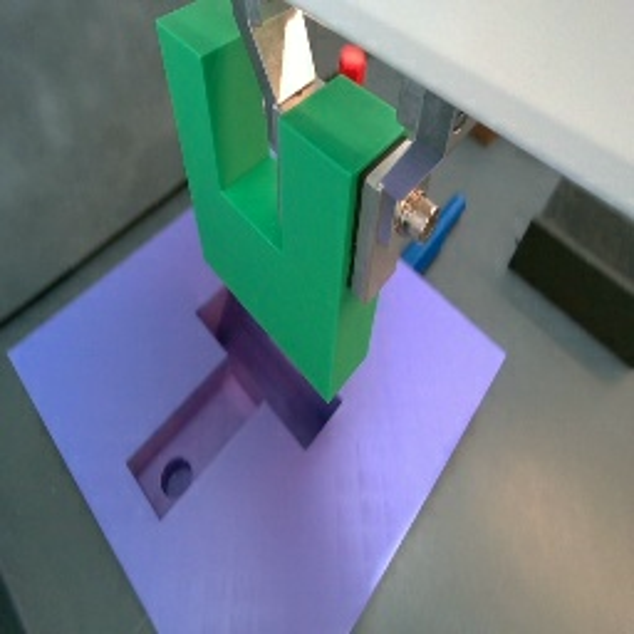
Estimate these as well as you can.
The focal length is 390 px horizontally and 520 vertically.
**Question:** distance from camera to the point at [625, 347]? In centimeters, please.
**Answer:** I'd say 32.1 centimeters.

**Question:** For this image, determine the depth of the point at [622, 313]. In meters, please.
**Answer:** Roughly 0.310 meters from the viewpoint.

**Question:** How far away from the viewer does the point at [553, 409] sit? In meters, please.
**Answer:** Approximately 0.304 meters.

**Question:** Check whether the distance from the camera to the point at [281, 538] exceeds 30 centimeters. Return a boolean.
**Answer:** false

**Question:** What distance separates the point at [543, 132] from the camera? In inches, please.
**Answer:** About 2.4 inches.

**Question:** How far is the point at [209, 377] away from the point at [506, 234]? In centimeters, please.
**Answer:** Around 31.2 centimeters.

